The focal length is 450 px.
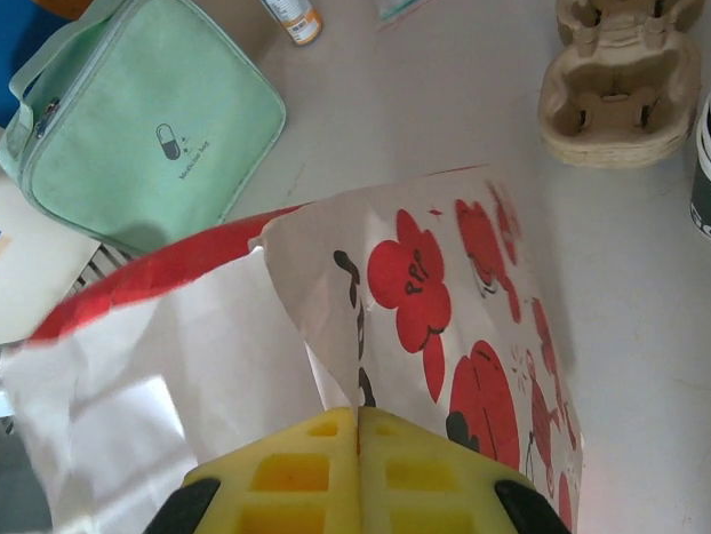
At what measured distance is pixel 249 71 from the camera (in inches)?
19.97

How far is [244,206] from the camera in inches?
22.75

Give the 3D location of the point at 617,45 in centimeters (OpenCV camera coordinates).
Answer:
(20.5, -17.3, 35.1)

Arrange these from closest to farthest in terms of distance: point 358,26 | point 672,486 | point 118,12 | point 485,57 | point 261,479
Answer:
point 261,479 < point 672,486 < point 118,12 < point 485,57 < point 358,26

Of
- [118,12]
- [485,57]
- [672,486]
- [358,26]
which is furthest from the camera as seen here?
[358,26]

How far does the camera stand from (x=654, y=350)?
333 millimetres

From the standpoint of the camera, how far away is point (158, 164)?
479mm

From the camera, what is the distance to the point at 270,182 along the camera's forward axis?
22.46 inches

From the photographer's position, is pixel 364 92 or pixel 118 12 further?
pixel 364 92

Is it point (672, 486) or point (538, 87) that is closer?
point (672, 486)

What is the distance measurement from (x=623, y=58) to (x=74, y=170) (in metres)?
0.487

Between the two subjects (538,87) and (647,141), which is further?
(538,87)

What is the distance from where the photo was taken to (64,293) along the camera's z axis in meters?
0.687

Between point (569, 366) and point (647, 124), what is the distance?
20.3 cm

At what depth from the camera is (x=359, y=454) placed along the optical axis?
0.071 meters

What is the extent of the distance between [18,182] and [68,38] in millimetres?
138

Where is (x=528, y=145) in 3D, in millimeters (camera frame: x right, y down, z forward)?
(166, -116, 431)

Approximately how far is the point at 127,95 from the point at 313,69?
0.860 feet

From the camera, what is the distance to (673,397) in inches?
12.55

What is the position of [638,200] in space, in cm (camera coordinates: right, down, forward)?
(23.5, -5.5, 37.2)

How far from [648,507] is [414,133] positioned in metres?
0.390

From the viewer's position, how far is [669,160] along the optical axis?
0.371m

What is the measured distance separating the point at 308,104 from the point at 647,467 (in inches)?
20.47
